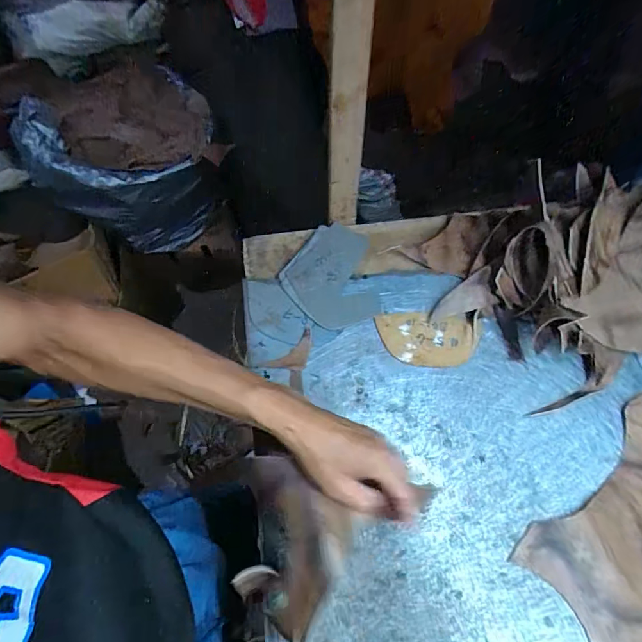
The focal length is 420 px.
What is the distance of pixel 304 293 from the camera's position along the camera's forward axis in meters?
0.532

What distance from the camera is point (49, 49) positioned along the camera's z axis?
111.1 cm

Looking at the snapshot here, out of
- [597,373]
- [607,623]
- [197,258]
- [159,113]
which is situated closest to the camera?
[607,623]

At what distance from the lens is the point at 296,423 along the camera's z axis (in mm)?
365

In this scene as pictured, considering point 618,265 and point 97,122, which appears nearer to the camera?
point 618,265

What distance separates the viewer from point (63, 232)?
127.9 centimetres

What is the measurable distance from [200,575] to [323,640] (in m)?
0.152

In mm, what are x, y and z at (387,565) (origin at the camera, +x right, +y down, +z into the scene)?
(66, 242, 415)

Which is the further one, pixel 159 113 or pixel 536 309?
pixel 159 113

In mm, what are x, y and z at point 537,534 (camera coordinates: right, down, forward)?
(221, 218, 427)

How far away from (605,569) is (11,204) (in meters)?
1.590

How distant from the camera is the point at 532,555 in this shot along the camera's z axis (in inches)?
16.50

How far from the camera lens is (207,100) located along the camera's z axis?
104.3 centimetres

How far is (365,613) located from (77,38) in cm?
137.9

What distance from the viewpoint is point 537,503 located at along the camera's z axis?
44.1cm

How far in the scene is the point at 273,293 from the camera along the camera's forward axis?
1.750 ft

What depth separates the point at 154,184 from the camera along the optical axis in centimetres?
107.0

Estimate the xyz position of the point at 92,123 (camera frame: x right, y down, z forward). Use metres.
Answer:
(-0.593, -0.511, 1.088)

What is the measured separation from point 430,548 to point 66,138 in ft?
4.077

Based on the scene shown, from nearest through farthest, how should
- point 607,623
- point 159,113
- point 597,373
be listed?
point 607,623, point 597,373, point 159,113

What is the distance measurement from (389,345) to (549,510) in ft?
0.787

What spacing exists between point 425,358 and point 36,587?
1.345 ft

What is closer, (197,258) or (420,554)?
(420,554)
